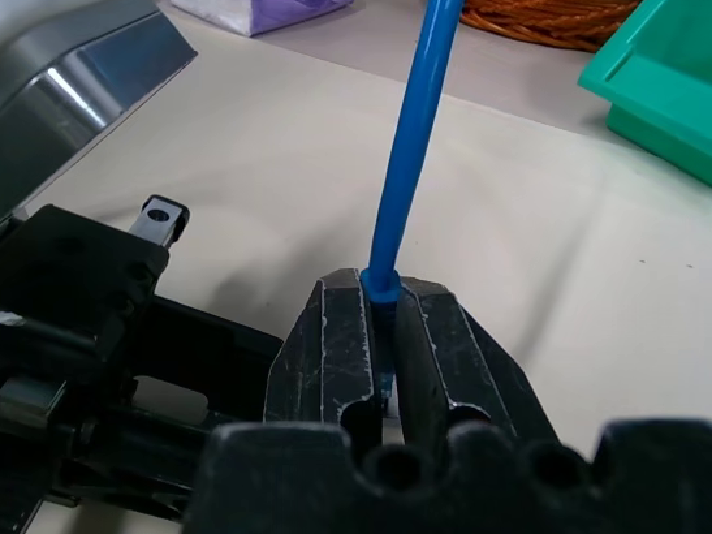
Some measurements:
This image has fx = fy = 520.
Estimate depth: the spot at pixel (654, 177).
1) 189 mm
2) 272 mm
2
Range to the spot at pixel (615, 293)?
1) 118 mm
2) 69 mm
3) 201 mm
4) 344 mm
3
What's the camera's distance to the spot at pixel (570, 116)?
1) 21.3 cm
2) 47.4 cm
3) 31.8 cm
3
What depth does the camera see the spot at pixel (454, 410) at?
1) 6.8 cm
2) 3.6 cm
1
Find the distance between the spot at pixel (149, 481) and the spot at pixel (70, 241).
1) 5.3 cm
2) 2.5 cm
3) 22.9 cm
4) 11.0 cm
1
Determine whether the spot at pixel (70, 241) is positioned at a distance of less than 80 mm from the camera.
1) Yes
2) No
2
